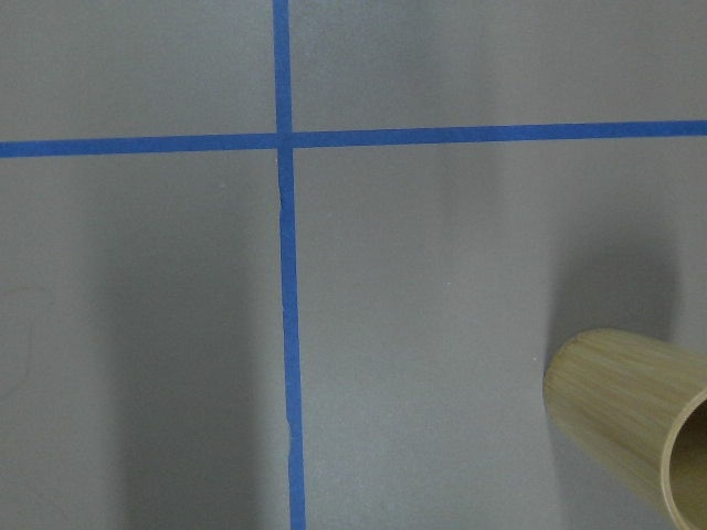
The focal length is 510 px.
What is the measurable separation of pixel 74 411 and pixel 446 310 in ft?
0.822

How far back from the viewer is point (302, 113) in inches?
12.93

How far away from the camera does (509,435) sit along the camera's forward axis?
1.104 ft

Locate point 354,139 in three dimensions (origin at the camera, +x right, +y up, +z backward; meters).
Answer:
(0.000, 0.080, -0.329)

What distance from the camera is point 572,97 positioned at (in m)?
0.331

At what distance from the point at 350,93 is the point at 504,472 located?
267 millimetres

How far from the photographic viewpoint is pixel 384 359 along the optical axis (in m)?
0.334

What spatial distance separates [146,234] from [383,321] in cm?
16.3

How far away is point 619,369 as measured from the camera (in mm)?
264

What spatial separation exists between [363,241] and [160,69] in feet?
0.558

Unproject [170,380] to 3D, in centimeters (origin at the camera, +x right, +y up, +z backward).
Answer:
(-11.9, -7.6, -33.1)

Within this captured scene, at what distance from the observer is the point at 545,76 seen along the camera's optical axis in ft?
1.085

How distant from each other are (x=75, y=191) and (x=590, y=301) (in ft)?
1.119

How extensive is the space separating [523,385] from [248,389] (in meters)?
0.180

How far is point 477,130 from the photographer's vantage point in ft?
1.086

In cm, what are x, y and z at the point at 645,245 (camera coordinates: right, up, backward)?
(19.1, 1.2, -33.5)

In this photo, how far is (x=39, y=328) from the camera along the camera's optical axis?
32.9cm

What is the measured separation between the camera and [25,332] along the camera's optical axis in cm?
32.9
